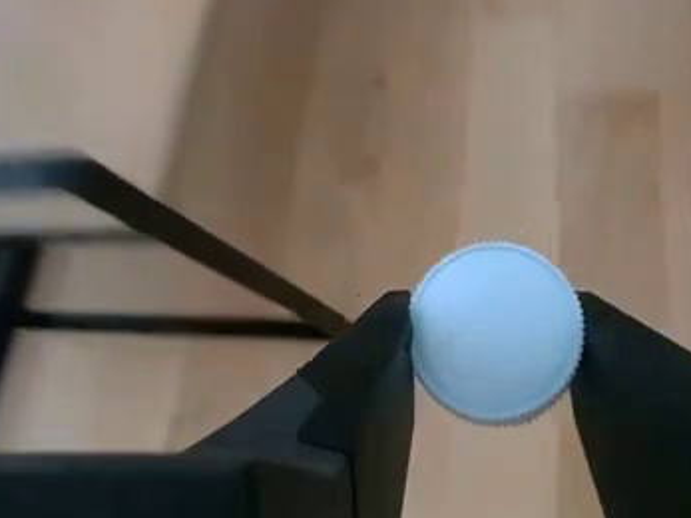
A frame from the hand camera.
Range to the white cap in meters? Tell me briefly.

I'd say 0.090 metres.

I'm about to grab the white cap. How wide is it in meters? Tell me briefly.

Maybe 0.024 metres.

